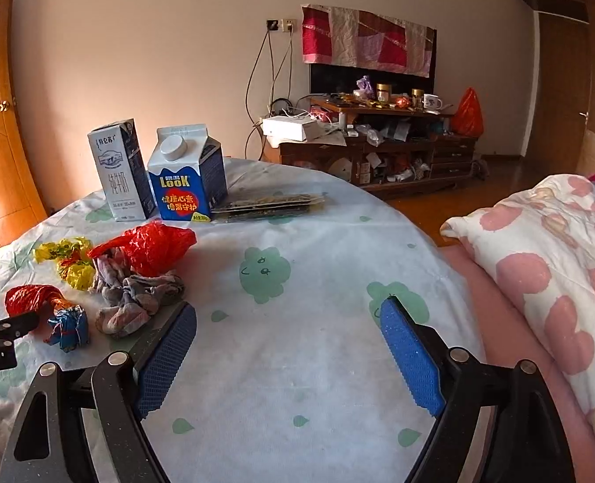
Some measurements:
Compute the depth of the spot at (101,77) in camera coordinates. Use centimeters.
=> Looks like 106.4 centimeters.
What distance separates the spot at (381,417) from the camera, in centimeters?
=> The camera is 12.9 centimeters from the spot at (381,417).
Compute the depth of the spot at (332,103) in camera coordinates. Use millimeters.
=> Its depth is about 1304 millimeters.
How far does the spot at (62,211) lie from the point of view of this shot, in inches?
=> 13.0 inches from the camera.
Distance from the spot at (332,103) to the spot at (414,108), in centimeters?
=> Roughly 47.6 centimeters.
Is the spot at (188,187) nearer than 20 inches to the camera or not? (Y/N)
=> Y
